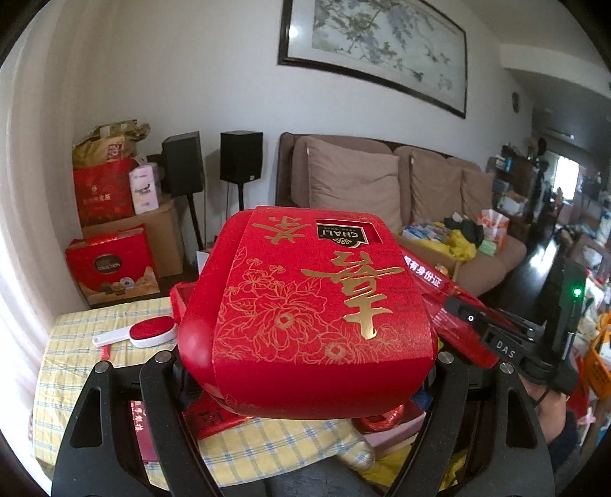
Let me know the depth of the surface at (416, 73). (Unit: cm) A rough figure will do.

around 119 cm

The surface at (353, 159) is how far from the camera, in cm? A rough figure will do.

around 104 cm

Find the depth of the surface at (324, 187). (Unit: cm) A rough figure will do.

around 100 cm

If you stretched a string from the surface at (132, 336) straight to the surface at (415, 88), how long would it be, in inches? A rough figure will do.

around 76 in

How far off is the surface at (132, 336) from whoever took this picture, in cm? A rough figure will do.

around 33 cm

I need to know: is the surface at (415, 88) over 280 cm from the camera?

no

